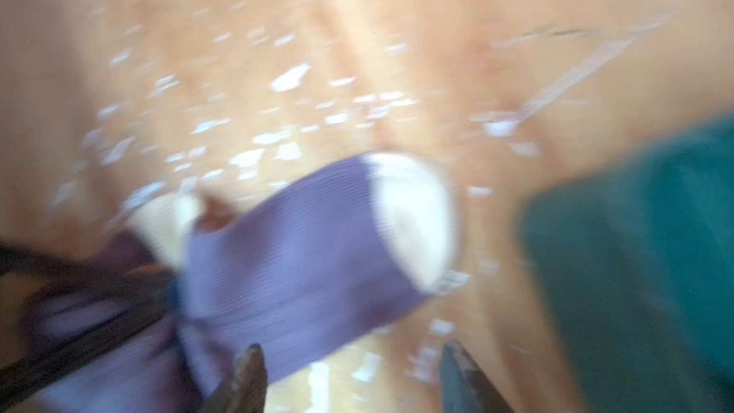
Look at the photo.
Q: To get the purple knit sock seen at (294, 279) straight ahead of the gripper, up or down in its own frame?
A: You'd move down.
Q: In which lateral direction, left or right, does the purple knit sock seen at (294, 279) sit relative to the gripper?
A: Left, I think.
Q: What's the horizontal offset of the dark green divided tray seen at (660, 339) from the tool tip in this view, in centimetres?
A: Should be 12 cm right.
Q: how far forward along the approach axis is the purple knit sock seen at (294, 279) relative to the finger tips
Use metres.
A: I'd say 0.07 m.
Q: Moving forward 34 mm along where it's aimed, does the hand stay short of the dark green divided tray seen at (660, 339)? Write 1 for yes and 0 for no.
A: 0
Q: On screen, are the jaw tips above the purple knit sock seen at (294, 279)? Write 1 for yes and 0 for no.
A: 0.
